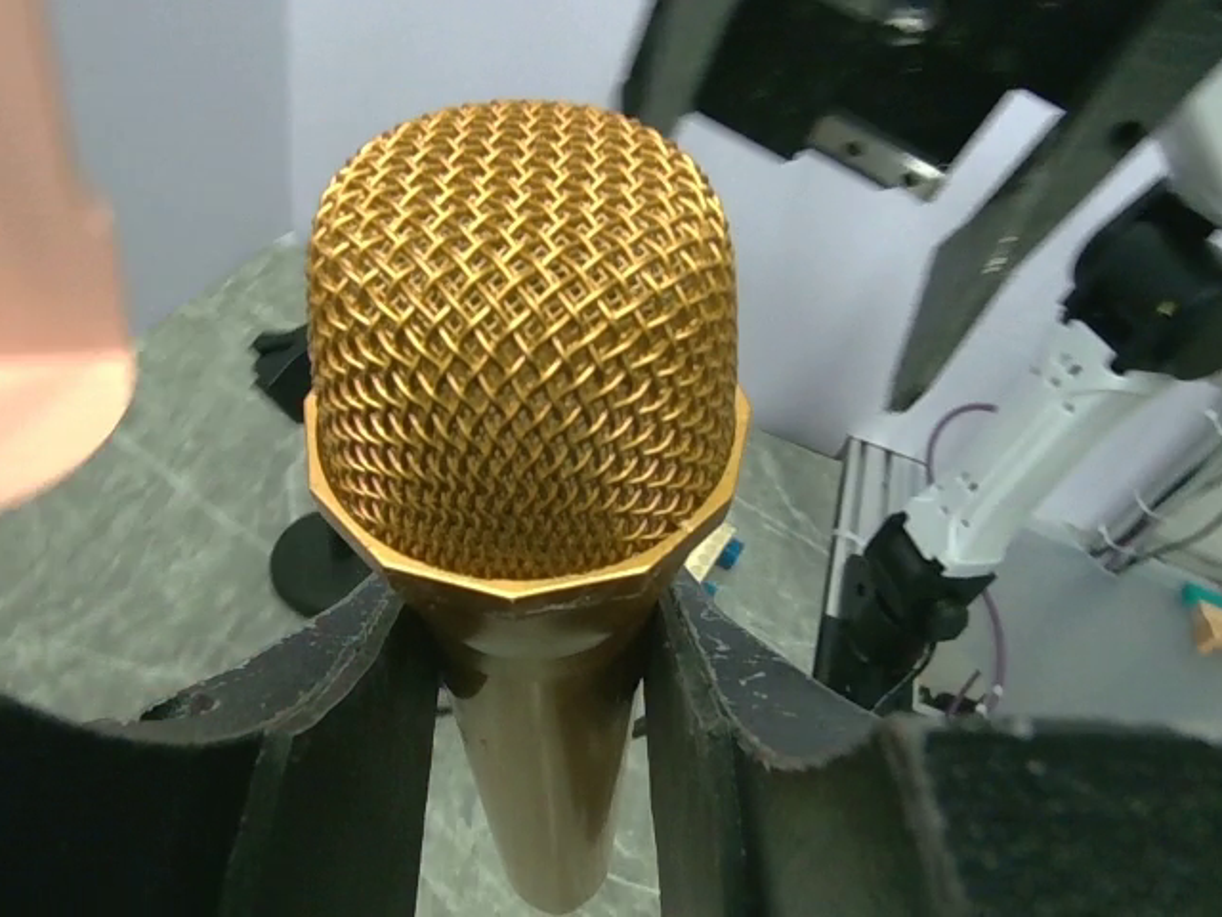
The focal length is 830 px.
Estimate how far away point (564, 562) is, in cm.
9.3
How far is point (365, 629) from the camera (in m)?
0.100
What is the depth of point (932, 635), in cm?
63.8
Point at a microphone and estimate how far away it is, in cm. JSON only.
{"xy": [527, 409], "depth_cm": 8.2}
